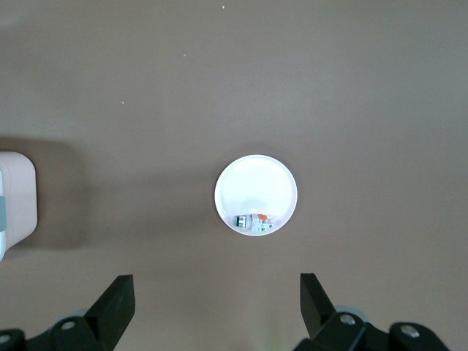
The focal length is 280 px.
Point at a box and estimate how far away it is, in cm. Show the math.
Location: (14, 197)
Endpoints: (19, 153), (19, 242)
Size in the image = 242 - 153 = 89 px
True size ≈ 18.7 cm
Distance = focal length * true size / size in the image = 280 * 18.7 / 89 = 58.8 cm
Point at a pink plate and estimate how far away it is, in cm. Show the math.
Location: (257, 183)
Endpoints: (226, 224), (285, 166)
Size in the image = sqrt((285 - 226)^2 + (224 - 166)^2) = 83 px
True size ≈ 18.6 cm
Distance = focal length * true size / size in the image = 280 * 18.6 / 83 = 62.7 cm
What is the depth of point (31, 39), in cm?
59.1
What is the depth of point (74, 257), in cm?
66.4
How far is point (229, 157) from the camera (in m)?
0.636
